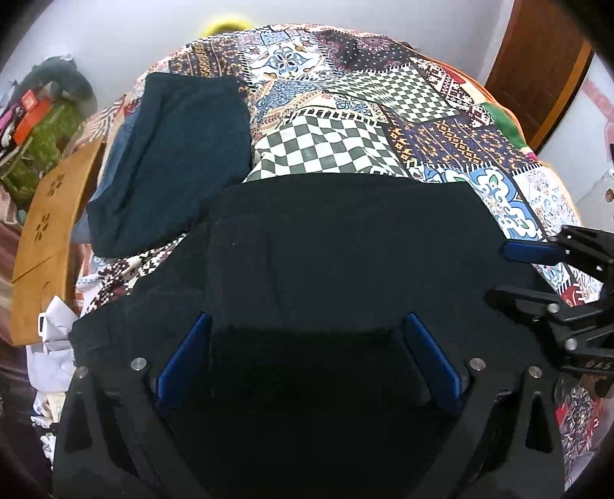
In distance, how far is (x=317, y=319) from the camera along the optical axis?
0.11 m

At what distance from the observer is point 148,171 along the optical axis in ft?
0.85

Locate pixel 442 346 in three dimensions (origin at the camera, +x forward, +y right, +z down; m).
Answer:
(0.075, 0.052, 0.037)

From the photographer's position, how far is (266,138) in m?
0.23

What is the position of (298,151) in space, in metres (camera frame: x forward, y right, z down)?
(0.220, -0.009, -0.096)

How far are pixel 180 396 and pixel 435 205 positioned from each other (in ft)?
0.64

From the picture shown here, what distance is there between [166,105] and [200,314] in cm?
36.8

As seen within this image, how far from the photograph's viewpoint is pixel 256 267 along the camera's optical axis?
124mm

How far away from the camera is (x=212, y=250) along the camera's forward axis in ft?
0.43

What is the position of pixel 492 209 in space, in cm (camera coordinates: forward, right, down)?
(21.1, 21.5, -4.6)

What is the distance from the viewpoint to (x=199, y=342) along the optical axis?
9.1cm

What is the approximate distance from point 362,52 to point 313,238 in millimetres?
555

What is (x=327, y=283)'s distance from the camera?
4.74 inches

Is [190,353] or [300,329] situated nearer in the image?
[190,353]

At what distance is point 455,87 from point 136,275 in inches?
25.28

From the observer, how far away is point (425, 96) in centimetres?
34.8

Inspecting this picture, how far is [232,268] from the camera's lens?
12.4 cm

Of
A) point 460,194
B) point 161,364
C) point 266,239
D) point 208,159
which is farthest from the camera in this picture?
point 208,159

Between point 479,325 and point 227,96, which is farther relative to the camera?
point 227,96

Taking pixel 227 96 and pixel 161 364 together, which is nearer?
pixel 161 364

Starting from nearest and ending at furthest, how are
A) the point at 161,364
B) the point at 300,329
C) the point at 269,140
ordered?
the point at 161,364, the point at 300,329, the point at 269,140

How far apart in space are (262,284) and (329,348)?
0.151ft

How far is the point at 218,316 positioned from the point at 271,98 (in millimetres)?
338
